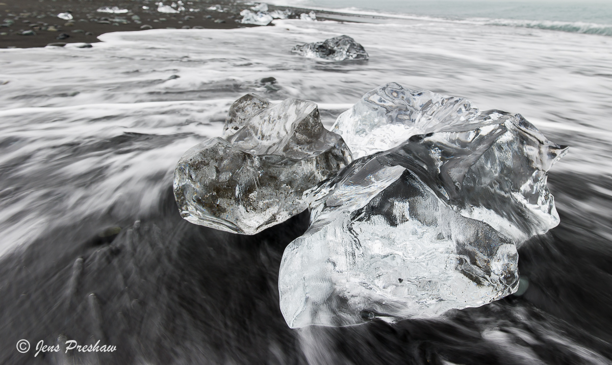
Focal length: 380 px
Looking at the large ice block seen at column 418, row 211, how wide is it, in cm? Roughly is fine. 68 cm
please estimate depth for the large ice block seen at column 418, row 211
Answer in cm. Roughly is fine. 80 cm.
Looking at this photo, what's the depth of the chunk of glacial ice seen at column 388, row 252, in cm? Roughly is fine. The depth is 80 cm.
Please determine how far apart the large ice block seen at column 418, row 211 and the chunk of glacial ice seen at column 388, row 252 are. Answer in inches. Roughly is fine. Looks like 4 in.
